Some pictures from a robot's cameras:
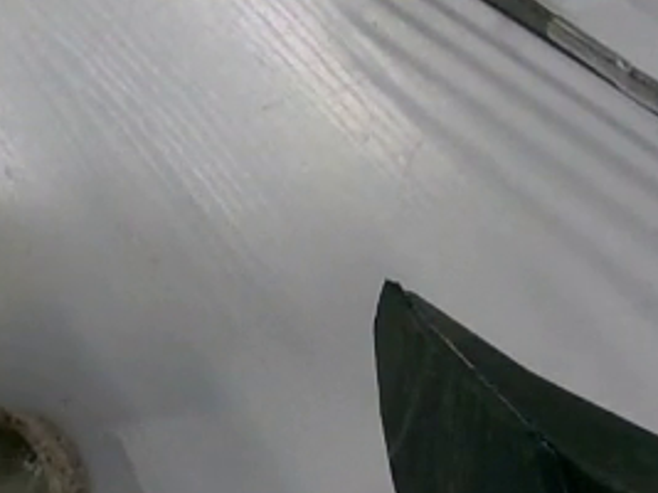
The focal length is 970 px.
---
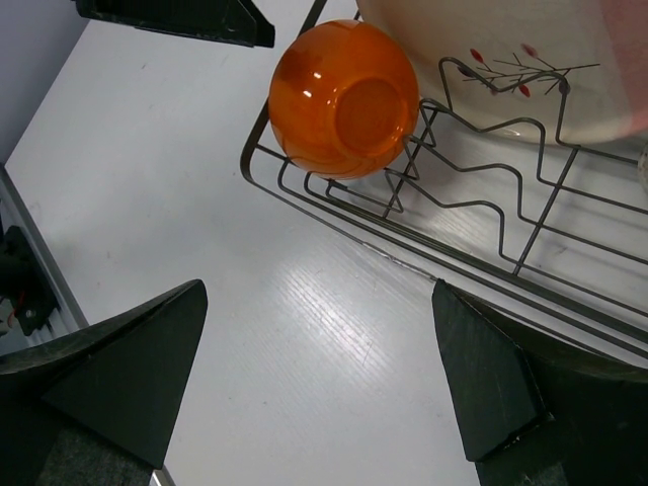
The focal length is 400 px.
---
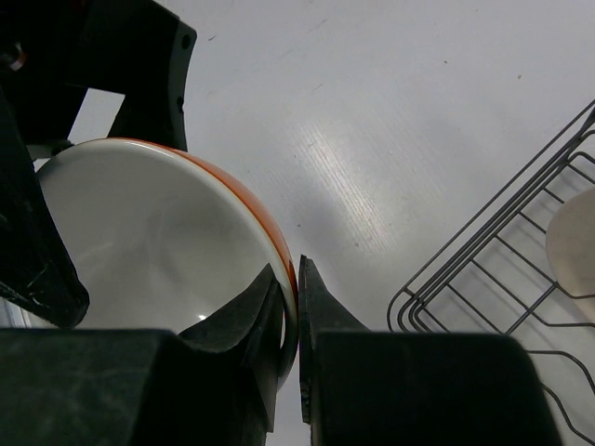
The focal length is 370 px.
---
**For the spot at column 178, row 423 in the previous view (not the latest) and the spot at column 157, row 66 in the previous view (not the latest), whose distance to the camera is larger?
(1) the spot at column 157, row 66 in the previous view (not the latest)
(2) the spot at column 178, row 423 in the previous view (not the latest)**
(1) the spot at column 157, row 66 in the previous view (not the latest)

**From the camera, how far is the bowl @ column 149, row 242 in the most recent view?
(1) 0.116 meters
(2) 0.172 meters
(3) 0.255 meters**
(2) 0.172 meters

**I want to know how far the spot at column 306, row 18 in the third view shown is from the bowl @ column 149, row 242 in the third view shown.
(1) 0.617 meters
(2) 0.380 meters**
(2) 0.380 meters

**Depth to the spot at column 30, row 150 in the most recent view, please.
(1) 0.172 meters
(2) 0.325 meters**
(1) 0.172 meters

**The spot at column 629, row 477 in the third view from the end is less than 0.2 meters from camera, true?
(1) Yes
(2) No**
(1) Yes

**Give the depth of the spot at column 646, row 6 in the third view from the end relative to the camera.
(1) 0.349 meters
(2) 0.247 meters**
(1) 0.349 meters

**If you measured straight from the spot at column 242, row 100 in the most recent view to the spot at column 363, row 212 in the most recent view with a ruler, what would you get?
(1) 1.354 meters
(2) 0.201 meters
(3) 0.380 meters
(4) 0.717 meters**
(2) 0.201 meters

